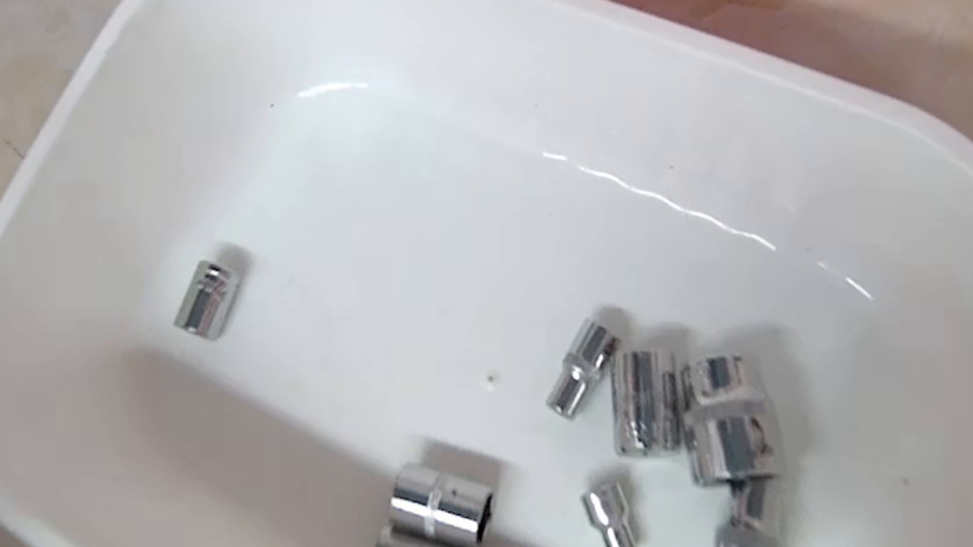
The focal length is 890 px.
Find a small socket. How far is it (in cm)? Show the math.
Position in the image: (598, 342)
Edge pixels: (557, 413), (605, 326)
Size in pixels = √((605 - 557)² + (413 - 326)²) = 99 px
True size ≈ 2.7 cm
Depth = focal length · true size / size in pixels = 890 · 2.7 / 99 = 24.3 cm
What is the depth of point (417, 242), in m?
0.279
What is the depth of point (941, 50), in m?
0.267
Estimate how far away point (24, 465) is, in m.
0.227
